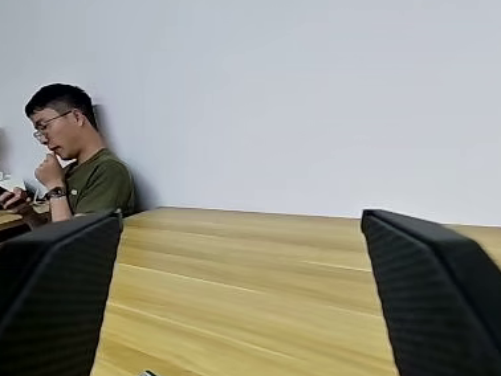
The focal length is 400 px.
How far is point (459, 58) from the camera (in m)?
0.67
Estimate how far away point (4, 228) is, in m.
1.32
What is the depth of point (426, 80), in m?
0.71
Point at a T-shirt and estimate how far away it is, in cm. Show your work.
Pixel: (98, 183)
Edges: (66, 181), (131, 181)
Span in pixels = 131 - 66 = 65 px
Real span ≈ 20.2 cm
Distance = focal length * real span / span in pixels = 400 * 20.2 / 65 = 124.3 cm
